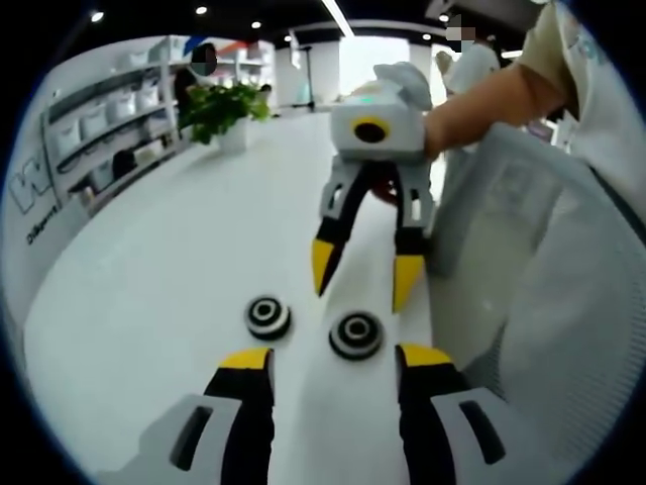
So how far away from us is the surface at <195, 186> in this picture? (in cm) 47.8 cm
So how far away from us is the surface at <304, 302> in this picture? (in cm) 20.6 cm
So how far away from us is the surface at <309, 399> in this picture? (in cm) 13.5 cm
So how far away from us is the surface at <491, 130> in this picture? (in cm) 17.4 cm
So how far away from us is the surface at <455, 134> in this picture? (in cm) 19.4 cm
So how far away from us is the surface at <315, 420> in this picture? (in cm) 12.1 cm
